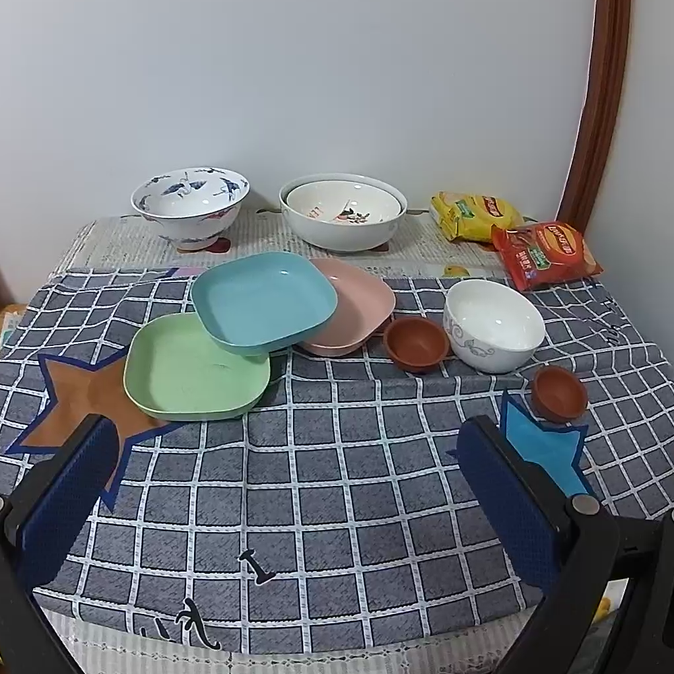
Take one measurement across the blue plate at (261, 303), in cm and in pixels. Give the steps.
Actual span: about 14.2 cm
Opposite edges: (203, 323), (327, 278)
Span in the image = sqrt((327 - 203)^2 + (323 - 278)^2) = 132 px
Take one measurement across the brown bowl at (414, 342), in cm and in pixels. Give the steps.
Actual span: about 6.8 cm
Opposite edges: (393, 321), (436, 364)
Span in the image = sqrt((436 - 393)^2 + (364 - 321)^2) = 61 px
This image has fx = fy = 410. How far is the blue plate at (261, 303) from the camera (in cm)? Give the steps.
Depth = focal length * actual span / span in the image = 410 * 14.2 / 132 = 44.1 cm
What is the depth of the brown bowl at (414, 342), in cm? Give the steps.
Depth = focal length * actual span / span in the image = 410 * 6.8 / 61 = 45.7 cm
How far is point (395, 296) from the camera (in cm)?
46.7
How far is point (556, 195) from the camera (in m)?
0.73
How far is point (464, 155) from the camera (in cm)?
67.9
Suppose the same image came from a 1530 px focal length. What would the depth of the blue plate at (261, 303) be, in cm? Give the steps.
Depth = focal length * actual span / span in the image = 1530 * 14.2 / 132 = 164.6 cm
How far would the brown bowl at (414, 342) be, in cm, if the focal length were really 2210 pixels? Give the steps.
Depth = focal length * actual span / span in the image = 2210 * 6.8 / 61 = 246.4 cm
